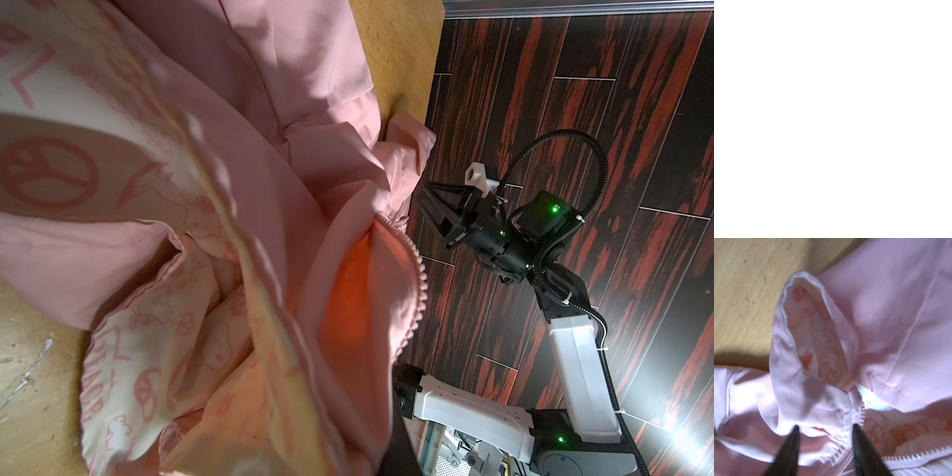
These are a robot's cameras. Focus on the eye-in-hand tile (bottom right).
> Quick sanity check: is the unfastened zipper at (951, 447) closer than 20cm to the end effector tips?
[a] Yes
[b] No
a
